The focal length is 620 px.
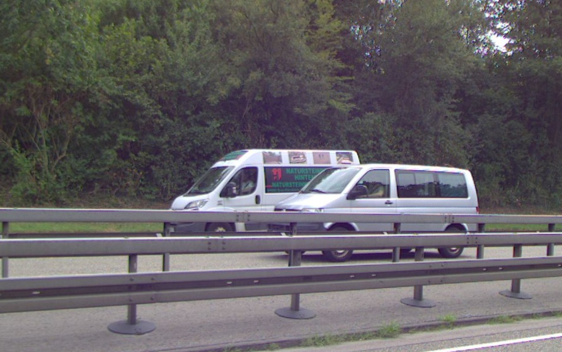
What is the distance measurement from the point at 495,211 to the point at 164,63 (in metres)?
16.2

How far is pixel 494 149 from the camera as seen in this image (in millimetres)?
35407

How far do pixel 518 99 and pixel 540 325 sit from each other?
1292 inches

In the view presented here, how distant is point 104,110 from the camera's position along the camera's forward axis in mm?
23177

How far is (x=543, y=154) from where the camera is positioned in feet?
122

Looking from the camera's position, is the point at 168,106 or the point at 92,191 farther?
the point at 168,106

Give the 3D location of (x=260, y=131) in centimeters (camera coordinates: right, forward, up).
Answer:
(-85, 2623, 177)

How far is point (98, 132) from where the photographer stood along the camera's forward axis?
2296 centimetres

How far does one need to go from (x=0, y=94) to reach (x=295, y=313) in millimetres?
18525

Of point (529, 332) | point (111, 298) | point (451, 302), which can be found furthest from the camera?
point (451, 302)

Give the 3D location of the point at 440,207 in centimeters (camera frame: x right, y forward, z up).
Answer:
(344, 1327, -65)

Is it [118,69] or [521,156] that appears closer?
[118,69]

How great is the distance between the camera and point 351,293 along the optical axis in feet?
27.7

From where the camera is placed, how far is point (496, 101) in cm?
3659

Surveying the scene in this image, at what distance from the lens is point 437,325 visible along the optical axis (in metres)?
7.27

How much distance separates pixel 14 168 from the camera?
74.9ft

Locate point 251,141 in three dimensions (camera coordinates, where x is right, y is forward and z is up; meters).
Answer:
(-1.23, 26.08, 1.37)

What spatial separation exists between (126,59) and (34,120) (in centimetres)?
492

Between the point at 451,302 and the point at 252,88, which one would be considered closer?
the point at 451,302

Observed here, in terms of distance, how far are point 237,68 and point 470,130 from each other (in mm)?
15124

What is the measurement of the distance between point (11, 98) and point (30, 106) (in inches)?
82.9

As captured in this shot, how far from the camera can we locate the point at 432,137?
31.1 meters

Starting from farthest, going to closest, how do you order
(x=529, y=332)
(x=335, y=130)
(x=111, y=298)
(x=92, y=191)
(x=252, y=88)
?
(x=335, y=130)
(x=252, y=88)
(x=92, y=191)
(x=529, y=332)
(x=111, y=298)
